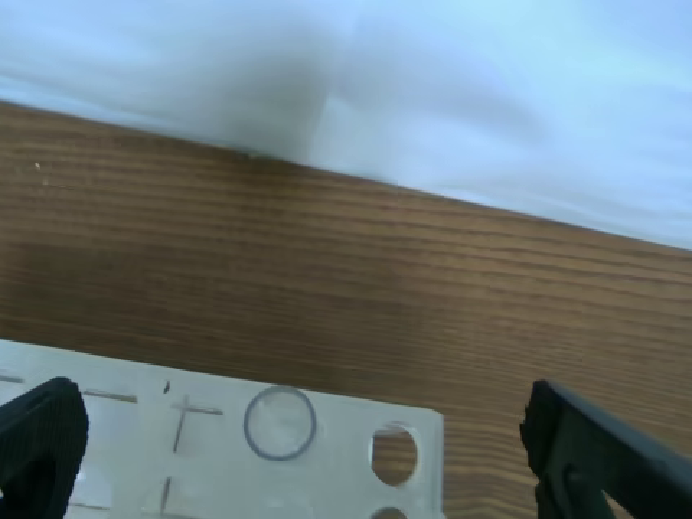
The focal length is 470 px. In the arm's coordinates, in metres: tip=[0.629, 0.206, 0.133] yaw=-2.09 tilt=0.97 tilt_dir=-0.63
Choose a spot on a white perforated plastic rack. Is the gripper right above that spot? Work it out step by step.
White perforated plastic rack: at (216, 447)
Going straight down, the gripper lands at: (259, 456)
Offset right in the image ≈ -0.020 m
Offset up in the image ≈ 0.003 m
Image right, in the arm's axes = (cos(yaw), sin(yaw)) = (cos(-2.09), sin(-2.09)) = (-0.496, -0.868)
Image up, in the arm's axes = (-sin(yaw), cos(yaw)) = (0.868, -0.496)
Move = offset right * image right + offset up * image up = -0.020 * (-0.496, -0.868) + 0.003 * (0.868, -0.496) = (0.013, 0.016) m
New position = tip + move = (0.629, 0.206) + (0.013, 0.016) = (0.642, 0.222) m
Distance to move = sqrt(0.013^2 + 0.016^2) = 0.021 m
Lined up (within 0.02 m)? 0.021 >= 0.02, so no
